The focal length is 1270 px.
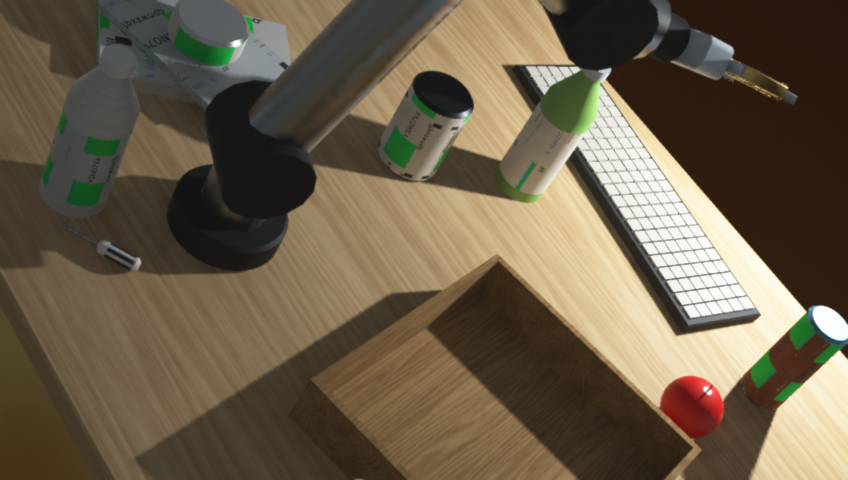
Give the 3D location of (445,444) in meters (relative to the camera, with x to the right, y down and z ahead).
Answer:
(0.020, 0.194, 1.207)

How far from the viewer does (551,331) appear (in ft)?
4.329

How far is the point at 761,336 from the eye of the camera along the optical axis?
1529 millimetres

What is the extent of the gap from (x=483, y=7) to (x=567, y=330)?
0.615 meters

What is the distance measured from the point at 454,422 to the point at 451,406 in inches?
0.73

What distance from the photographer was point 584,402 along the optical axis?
1.323m

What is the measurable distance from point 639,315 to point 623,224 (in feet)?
0.431

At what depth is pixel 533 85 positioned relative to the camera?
5.426 ft

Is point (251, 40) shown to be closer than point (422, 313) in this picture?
No

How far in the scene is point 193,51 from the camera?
1.368 m

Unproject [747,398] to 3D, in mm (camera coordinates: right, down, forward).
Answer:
(367, 180, 1442)

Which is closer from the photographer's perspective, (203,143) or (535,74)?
(203,143)

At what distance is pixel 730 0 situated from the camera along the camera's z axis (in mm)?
4254

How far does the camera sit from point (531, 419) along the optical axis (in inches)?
50.21

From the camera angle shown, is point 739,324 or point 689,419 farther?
point 739,324

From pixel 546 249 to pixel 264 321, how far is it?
1.285ft

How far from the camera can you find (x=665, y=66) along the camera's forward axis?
3783 millimetres
